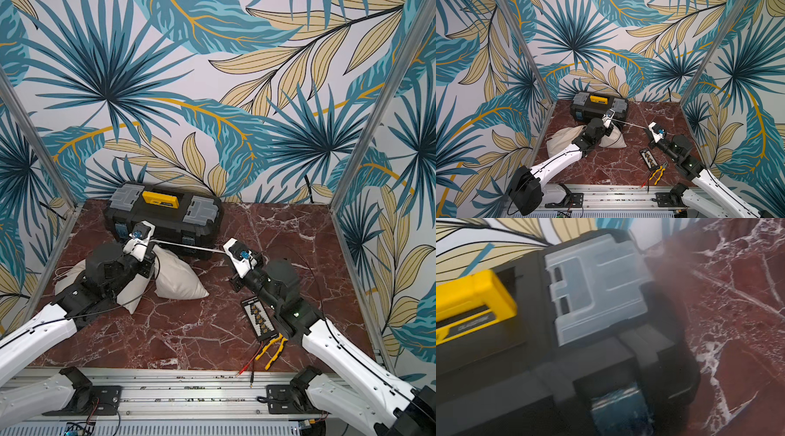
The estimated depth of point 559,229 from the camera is 20 inches.
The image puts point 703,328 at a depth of 18 inches.
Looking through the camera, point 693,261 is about 21 inches away.
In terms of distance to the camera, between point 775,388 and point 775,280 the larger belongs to point 775,280.
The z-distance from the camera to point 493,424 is 10 inches.
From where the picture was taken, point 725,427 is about 14 inches away.
